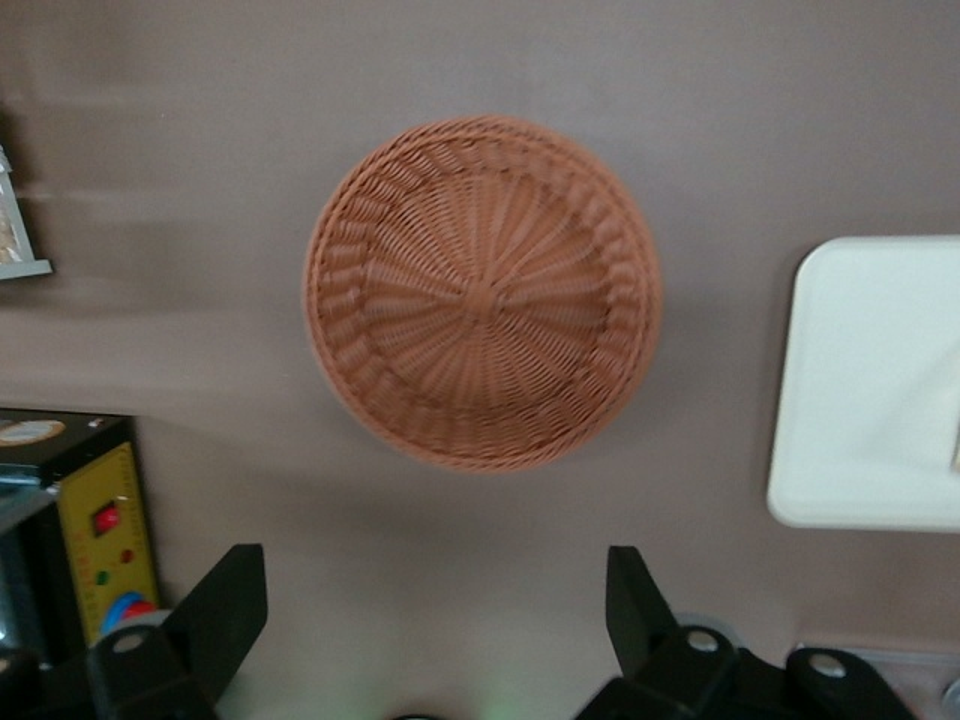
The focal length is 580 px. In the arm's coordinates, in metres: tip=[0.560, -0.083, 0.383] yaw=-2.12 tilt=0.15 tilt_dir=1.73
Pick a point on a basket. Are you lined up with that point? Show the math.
Basket: pixel (483, 291)
Spot straight below the gripper: (513, 320)
Offset right in the picture ~ -0.027 m
Offset up in the picture ~ 0.025 m
Picture right, in the arm's axes = (cos(yaw), sin(yaw)) = (cos(-2.12), sin(-2.12)) = (-0.522, -0.853)
Picture up, in the arm's axes = (-sin(yaw), cos(yaw)) = (0.853, -0.522)
Move = offset right * picture right + offset up * picture up = -0.027 * (-0.522, -0.853) + 0.025 * (0.853, -0.522) = (0.035, 0.010) m
Target = tip + move = (0.560, -0.083) + (0.035, 0.010) = (0.595, -0.073) m
Length of the move = sqrt(0.035**2 + 0.010**2) = 0.036 m
Lined up (within 0.02 m)? 0.036 >= 0.02, so no
